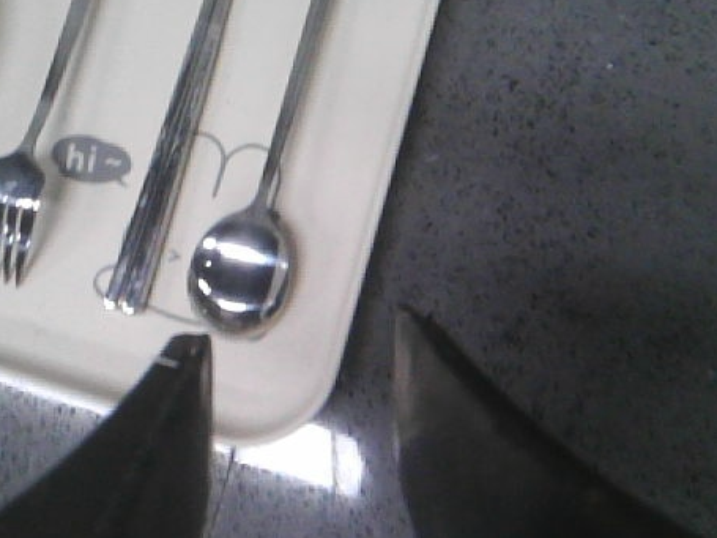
> If the hand sits mid-frame, which side of it, right or left, has less room to spare because of the spoon near (240, 267)?
left
> If someone meant to list the steel fork near (8, 196) and the spoon near (240, 267) from left to right but mistakenly went right to left, which would they name first, the steel fork near (8, 196) or the spoon near (240, 267)?
the spoon
